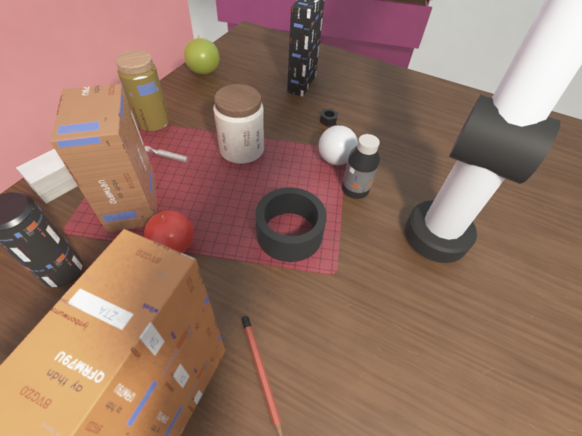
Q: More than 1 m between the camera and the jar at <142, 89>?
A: No.
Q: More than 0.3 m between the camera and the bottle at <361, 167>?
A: Yes.
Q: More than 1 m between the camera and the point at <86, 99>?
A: No.
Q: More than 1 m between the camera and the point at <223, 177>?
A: No.
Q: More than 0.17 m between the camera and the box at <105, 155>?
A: Yes.
